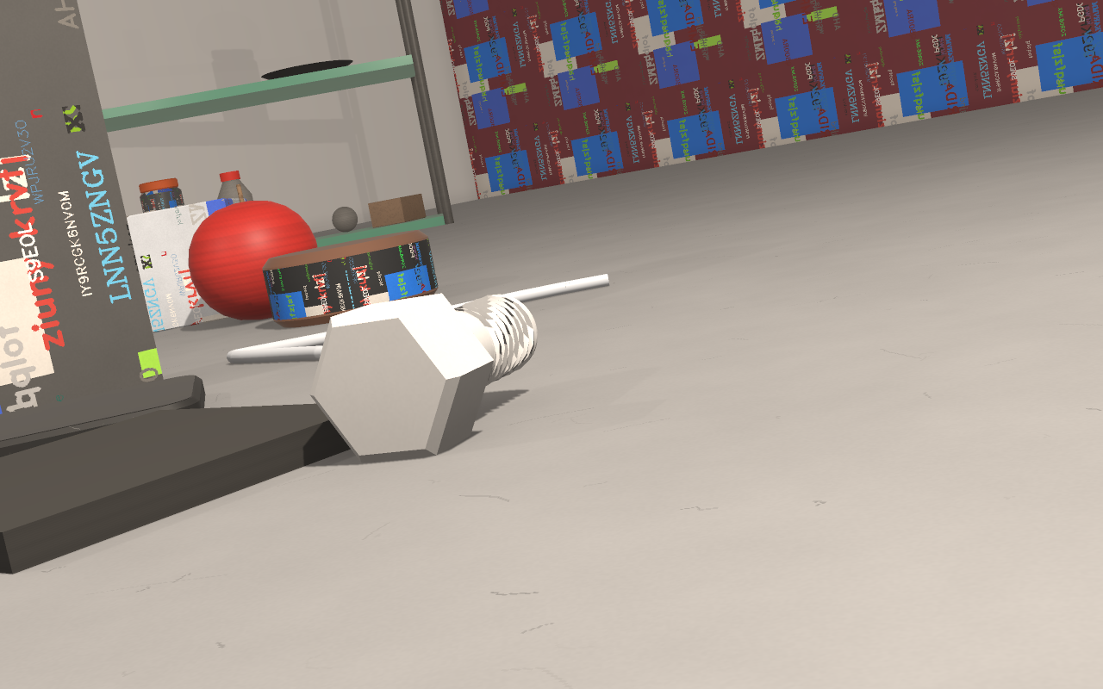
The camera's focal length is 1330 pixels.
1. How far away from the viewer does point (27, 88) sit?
47.1 centimetres.
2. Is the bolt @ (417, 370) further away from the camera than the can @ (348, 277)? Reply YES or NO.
NO.
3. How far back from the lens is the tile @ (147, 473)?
26.7 centimetres.
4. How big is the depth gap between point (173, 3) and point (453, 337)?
338.5 centimetres.
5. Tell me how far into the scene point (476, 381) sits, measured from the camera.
27.5 centimetres.
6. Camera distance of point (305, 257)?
63.8 centimetres.
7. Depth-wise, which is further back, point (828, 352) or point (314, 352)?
Point (314, 352).
